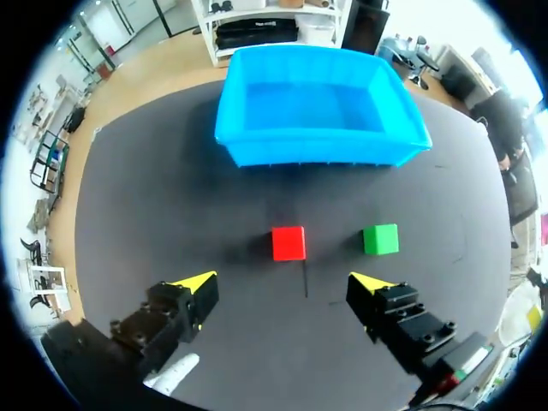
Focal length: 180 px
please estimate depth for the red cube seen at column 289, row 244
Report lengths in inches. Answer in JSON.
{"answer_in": 6.5}
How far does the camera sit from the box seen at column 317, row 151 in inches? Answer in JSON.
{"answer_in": 6.9}
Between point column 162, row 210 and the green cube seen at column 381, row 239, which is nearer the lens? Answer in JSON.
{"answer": "green cube seen at column 381, row 239"}
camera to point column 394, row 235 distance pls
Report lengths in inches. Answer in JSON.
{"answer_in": 6.5}
